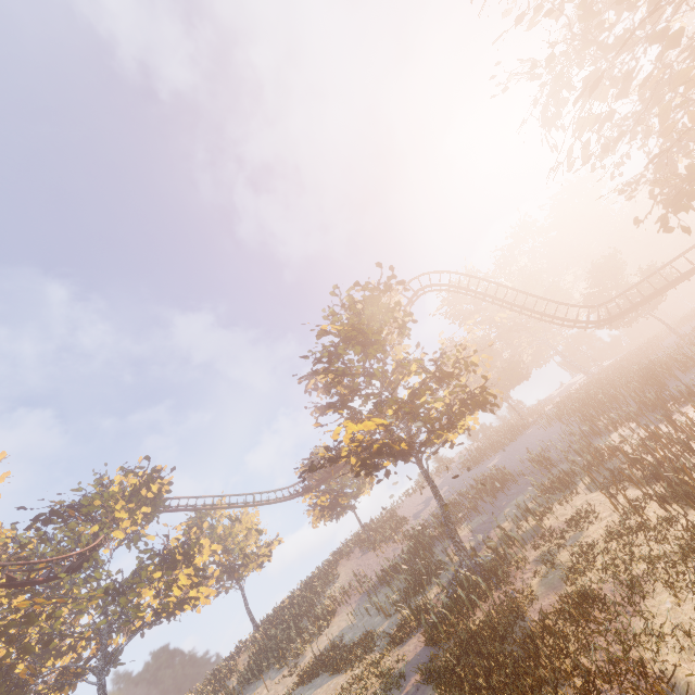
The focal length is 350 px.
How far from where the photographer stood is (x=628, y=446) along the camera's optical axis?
1841 cm

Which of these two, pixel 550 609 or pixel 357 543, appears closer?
pixel 550 609

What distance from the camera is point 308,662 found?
21484 mm

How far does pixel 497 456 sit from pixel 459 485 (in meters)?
5.58

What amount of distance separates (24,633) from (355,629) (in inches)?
819

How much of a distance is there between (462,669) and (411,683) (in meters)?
2.96

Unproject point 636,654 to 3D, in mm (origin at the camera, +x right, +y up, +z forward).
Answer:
(6188, -6559, 7430)

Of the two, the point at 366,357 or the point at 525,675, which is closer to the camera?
the point at 525,675

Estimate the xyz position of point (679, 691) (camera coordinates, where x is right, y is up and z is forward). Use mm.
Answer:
(6053, -6271, 6340)

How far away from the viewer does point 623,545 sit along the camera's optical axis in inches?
434

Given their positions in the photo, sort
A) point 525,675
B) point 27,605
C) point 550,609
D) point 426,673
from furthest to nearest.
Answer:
1. point 27,605
2. point 426,673
3. point 550,609
4. point 525,675

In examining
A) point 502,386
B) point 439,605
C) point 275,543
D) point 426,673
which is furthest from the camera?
point 502,386

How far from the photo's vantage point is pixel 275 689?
2173cm

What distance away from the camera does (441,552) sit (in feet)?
76.8

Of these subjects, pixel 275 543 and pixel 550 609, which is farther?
pixel 275 543

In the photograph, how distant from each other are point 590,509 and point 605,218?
215ft

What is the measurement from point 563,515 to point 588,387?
28.7 m

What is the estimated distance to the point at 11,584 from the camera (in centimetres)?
2033

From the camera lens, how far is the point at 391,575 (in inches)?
986

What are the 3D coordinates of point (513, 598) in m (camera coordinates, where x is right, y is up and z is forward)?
(5.78, -8.77, 12.12)

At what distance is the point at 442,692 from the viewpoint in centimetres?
1049

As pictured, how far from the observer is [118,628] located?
2948 centimetres

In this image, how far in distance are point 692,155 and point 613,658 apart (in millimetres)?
19891
